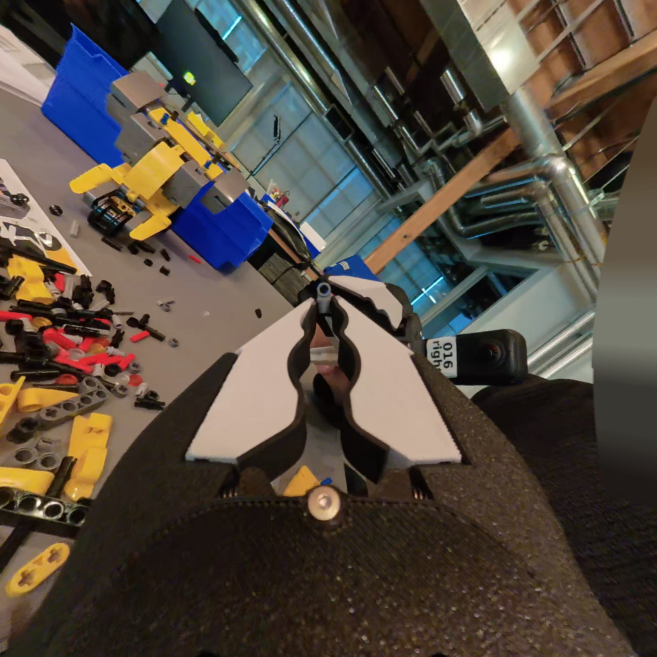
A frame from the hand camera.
The distance from the camera to the surface at (283, 426) comes out to 7.0 centimetres.
The distance of the surface at (283, 426) from the surface at (83, 192) is about 30.0 centimetres.
From the lens, the surface at (330, 361) is about 20.3 centimetres away.
The surface at (103, 430) sits 13.6 centimetres from the camera.
The range from the camera to the surface at (196, 397) is 7.9 centimetres.
